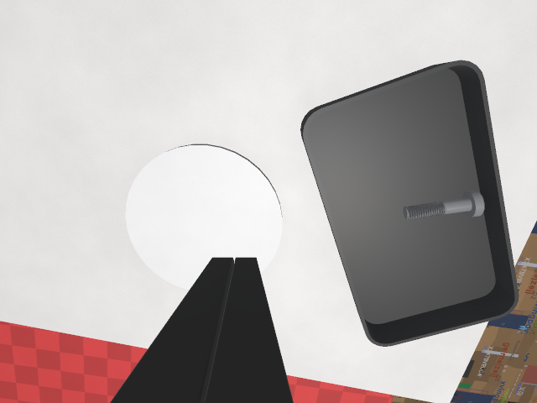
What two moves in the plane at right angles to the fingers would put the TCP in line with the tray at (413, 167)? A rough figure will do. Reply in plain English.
0.09 m to the right and 0.01 m up, then it's aligned.
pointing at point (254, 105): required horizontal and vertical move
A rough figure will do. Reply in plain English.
0.00 m to the right and 0.04 m up, then it's aligned.
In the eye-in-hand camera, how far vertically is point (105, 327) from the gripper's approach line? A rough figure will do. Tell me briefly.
Roughly 0.11 m down.
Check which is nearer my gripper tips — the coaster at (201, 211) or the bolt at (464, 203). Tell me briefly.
The coaster, it's closer.
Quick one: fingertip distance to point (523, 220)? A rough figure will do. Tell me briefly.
That's about 0.20 m.
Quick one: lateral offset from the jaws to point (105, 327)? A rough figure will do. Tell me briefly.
Estimate: 0.11 m to the left.
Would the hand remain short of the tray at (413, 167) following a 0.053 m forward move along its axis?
yes
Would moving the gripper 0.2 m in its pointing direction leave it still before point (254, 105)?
no
